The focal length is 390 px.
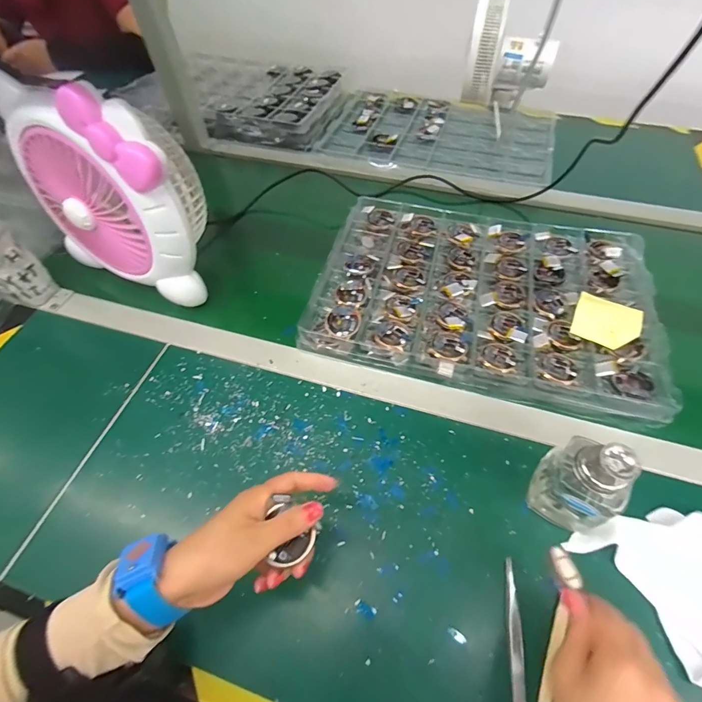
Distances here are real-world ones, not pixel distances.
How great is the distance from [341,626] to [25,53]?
135.3 cm

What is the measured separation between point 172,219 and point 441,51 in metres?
1.196

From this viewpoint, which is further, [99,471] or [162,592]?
[99,471]

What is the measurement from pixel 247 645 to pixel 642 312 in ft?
1.850

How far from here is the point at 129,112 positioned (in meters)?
0.388

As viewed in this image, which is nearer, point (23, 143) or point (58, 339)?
point (23, 143)

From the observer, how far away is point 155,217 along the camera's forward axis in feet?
1.450

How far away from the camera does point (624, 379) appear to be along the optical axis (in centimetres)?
43.7

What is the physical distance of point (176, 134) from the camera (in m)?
0.770

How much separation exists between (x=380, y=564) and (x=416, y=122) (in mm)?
830

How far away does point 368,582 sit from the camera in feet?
1.184

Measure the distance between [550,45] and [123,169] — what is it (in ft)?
3.384

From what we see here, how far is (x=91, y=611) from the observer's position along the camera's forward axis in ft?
0.835

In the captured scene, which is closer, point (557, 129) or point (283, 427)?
point (283, 427)

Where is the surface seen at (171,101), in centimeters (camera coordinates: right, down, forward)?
(-33.0, -46.0, 71.5)

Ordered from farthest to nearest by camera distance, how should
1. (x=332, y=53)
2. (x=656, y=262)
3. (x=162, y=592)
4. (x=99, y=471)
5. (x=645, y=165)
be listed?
(x=332, y=53) → (x=656, y=262) → (x=645, y=165) → (x=99, y=471) → (x=162, y=592)

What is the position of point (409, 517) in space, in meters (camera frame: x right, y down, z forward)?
(0.059, 0.166, 0.388)

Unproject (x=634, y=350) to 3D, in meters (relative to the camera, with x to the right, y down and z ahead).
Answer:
(0.345, -0.001, 0.463)

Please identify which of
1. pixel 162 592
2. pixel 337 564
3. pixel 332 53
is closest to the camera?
pixel 162 592

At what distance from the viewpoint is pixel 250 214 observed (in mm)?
685

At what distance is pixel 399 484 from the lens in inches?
15.96

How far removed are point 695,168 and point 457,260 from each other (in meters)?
0.541

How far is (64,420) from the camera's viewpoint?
0.543 metres
